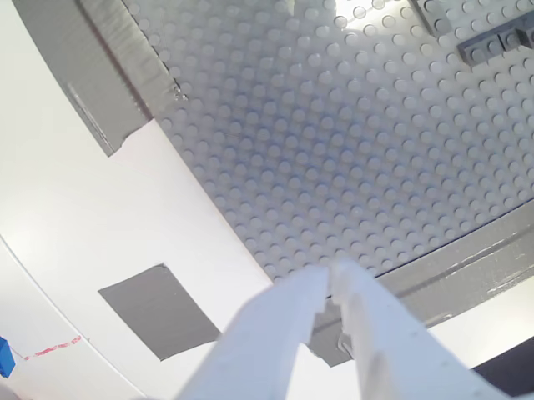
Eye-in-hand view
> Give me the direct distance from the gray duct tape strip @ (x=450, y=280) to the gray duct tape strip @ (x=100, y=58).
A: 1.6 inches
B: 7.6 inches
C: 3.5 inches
B
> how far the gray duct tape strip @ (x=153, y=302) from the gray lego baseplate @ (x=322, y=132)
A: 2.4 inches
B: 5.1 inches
B
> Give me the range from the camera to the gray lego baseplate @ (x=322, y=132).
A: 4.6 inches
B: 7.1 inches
B
